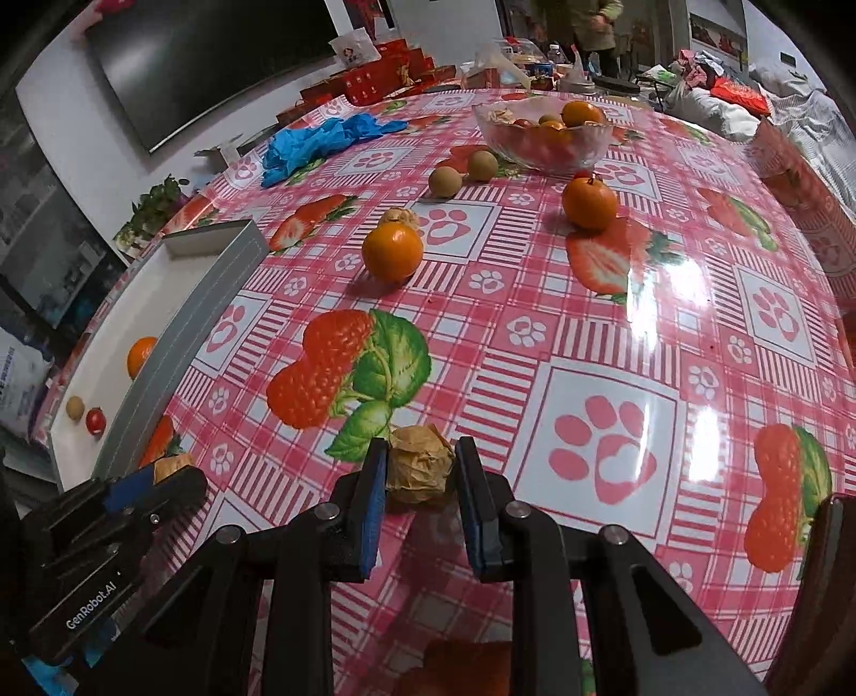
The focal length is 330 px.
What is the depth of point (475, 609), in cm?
9.6
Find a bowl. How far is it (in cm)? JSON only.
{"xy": [542, 148], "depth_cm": 20.6}
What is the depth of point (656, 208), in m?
0.184
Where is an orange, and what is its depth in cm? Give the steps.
Position in the image: (394, 247)
Endpoints: (378, 279), (405, 225)
Size in the image = √((405 - 378)² + (279 - 225)²) = 60 px
Physical size ≈ 3.4 cm
Depth = focal length · physical size / size in the image = 330 · 3.4 / 60 = 18.7 cm
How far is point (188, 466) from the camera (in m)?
0.132
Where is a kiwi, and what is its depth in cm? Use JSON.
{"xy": [444, 182], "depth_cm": 22.2}
